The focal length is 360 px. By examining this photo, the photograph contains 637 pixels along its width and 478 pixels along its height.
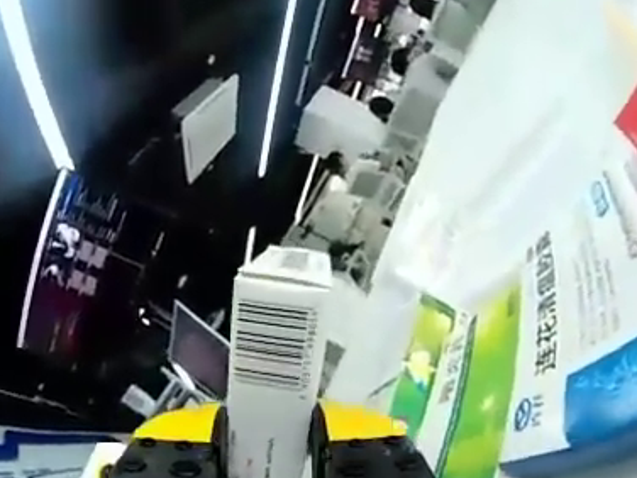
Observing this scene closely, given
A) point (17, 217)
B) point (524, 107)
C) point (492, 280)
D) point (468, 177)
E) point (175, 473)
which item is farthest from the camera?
point (17, 217)

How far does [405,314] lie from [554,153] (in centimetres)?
30.2

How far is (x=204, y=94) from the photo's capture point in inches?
132.66

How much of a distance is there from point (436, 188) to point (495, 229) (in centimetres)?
34.5

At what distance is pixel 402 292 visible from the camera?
0.54 meters

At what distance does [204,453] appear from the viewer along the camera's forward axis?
7.2cm

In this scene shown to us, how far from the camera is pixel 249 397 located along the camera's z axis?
9.6 cm

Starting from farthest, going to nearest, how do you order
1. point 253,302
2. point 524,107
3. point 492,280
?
point 524,107 > point 492,280 > point 253,302

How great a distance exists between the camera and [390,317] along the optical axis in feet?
1.79

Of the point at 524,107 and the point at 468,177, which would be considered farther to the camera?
the point at 468,177

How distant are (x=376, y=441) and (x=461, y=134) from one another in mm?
623

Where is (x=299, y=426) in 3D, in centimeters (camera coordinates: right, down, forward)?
(-0.4, 5.6, 9.8)

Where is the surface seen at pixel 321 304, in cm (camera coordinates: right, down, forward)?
(0.1, 1.7, 9.5)

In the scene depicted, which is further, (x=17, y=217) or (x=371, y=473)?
(x=17, y=217)

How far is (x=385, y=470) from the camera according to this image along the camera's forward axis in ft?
0.22

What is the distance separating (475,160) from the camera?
462 mm

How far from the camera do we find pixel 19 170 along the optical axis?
1.80m

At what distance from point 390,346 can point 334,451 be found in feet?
1.37

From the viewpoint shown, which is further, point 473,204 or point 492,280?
point 473,204

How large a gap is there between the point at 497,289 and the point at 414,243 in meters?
0.36

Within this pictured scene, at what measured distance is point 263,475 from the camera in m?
0.10

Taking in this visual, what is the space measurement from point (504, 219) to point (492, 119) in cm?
22.3

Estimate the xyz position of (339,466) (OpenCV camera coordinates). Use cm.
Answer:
(0.7, 5.2, 7.0)
